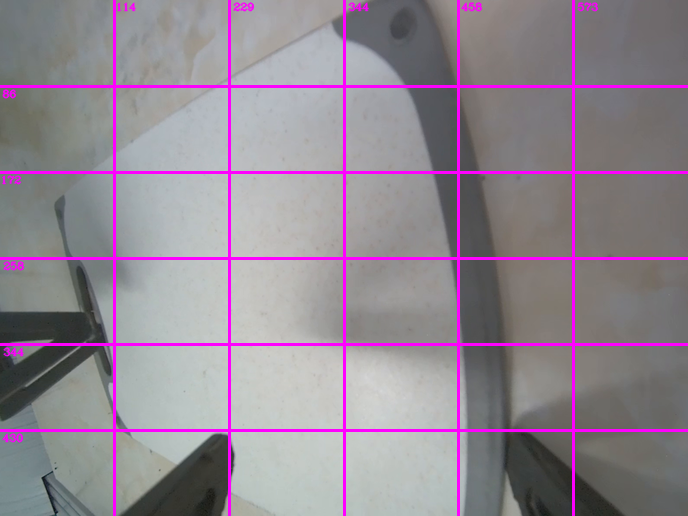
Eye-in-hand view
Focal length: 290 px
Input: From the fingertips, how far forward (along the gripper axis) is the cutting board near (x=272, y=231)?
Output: 5.4 cm
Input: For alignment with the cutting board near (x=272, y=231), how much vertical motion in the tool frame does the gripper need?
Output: up: 4.4 cm
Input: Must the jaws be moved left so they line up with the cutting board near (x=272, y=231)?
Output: yes
